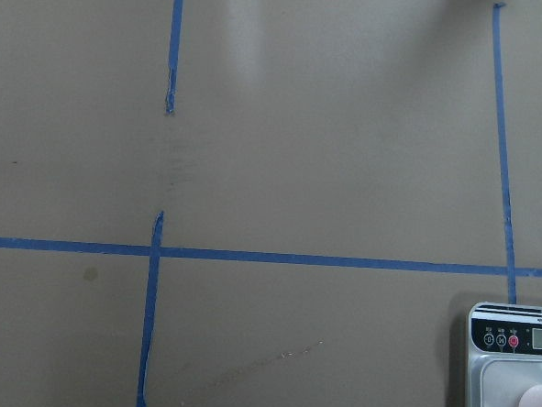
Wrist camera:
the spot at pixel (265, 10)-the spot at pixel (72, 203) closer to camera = spot at pixel (72, 203)
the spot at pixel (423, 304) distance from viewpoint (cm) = 47
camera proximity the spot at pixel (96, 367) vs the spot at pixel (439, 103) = spot at pixel (96, 367)
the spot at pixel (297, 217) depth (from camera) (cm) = 46
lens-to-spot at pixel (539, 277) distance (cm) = 50
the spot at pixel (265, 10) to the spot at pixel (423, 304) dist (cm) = 38
